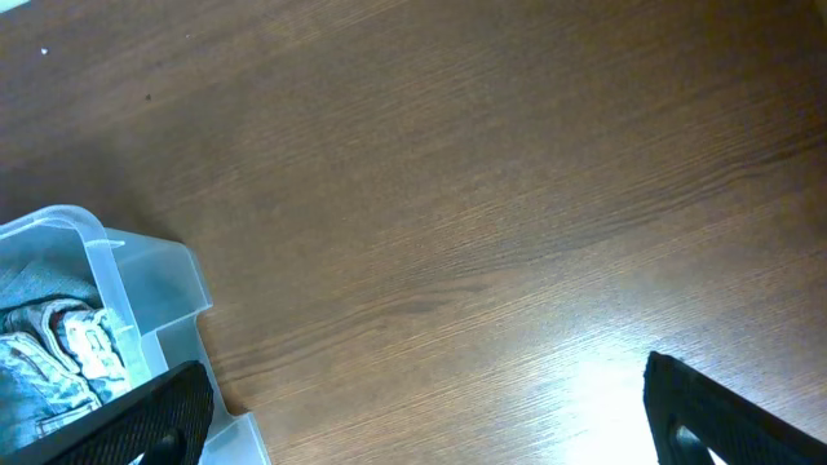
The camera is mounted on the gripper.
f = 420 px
> How far back from the lens is the container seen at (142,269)?
Approximately 0.291 m.
> Exercise: find the lateral displacement from the fingertips to the container.
Left 0.188 m.
